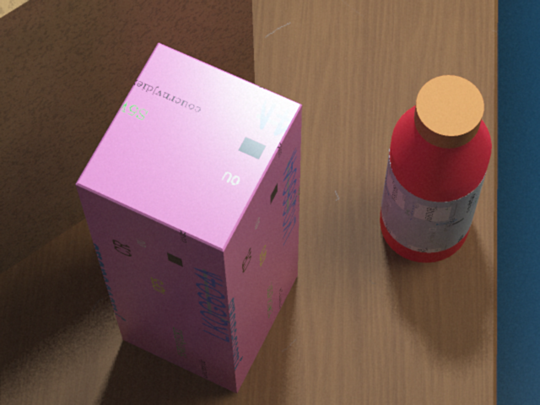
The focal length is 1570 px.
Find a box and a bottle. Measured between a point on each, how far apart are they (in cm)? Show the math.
Box: pixel (197, 213), depth ≈ 60.7 cm
Bottle: pixel (435, 171), depth ≈ 71.4 cm
Offset across the image ≈ 10.6 cm
Depth offset = 71.4 - 60.7 = 10.7 cm
Straight-line distance = √(offset across the image² + depth offset²) = √(10.6² + 10.7²) = 15.1 cm
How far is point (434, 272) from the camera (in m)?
0.806
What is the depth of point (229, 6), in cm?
73.2
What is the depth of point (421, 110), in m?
0.693
